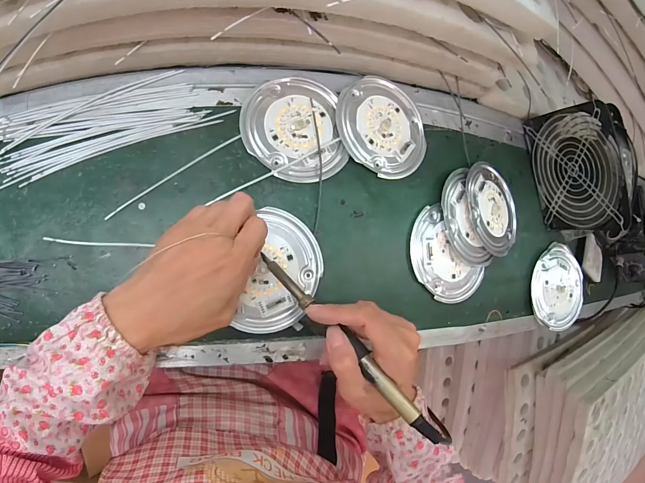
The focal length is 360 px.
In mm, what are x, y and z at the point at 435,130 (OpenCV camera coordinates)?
(133, -128, 383)

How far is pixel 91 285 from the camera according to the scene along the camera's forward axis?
0.853 ft

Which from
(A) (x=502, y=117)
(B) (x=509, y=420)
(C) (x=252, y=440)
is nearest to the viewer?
(C) (x=252, y=440)

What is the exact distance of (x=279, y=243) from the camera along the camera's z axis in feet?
1.018

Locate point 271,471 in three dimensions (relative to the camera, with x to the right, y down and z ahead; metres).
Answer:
(-0.036, 0.191, 0.252)

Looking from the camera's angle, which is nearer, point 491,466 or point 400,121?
point 400,121

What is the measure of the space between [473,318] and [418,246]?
0.388ft

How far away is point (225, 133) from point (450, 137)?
25.4 centimetres

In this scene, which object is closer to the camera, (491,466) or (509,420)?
(509,420)

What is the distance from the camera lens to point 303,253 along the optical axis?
0.317m

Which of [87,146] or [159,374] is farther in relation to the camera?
[159,374]

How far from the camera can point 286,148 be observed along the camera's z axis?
0.317 m

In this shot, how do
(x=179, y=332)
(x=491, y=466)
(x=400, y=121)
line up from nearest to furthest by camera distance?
(x=179, y=332), (x=400, y=121), (x=491, y=466)

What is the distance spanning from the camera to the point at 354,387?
0.801 ft

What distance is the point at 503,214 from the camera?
40.0 cm

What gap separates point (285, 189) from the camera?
0.321m

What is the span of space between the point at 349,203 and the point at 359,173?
3.3 centimetres

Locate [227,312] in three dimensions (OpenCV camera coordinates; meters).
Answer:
(-0.068, 0.051, 0.250)

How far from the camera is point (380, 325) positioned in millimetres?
241

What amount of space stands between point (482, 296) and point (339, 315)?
22.4cm

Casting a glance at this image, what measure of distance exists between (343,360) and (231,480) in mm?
120

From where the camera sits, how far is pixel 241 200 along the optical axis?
0.259 meters

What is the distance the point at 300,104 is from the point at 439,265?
21.2cm
